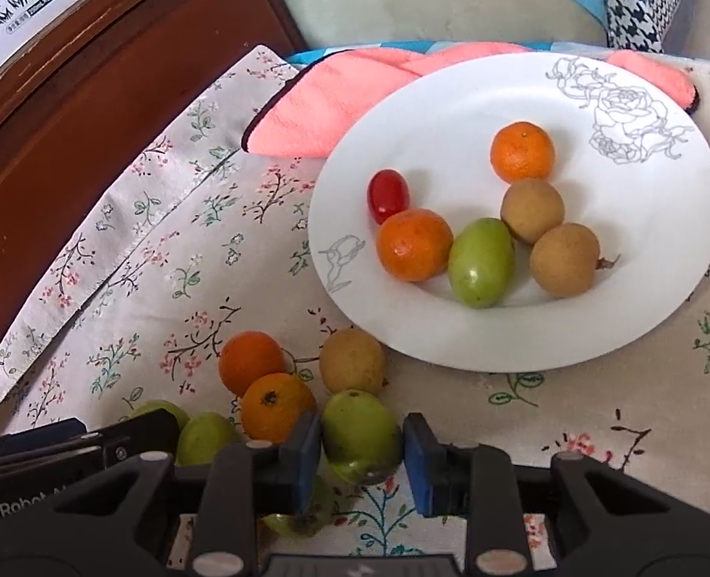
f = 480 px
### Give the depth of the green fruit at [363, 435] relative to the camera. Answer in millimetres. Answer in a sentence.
The scene depth at the green fruit at [363, 435] is 130 mm.

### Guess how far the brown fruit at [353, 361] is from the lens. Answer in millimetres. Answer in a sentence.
Along the camera's viewing axis, the brown fruit at [353, 361] is 180 mm out.

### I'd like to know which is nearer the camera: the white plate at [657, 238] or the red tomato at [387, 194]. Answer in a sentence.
Of the white plate at [657, 238] and the red tomato at [387, 194], the lower depth value goes to the white plate.

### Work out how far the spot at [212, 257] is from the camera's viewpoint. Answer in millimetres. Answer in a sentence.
The spot at [212, 257] lies at roughly 289 mm from the camera.

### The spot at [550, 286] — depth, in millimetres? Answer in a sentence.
The range from the camera to the spot at [550, 286] is 170 mm.

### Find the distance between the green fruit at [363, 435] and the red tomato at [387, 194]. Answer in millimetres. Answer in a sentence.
The red tomato at [387, 194] lies at a distance from the green fruit at [363, 435] of about 129 mm.

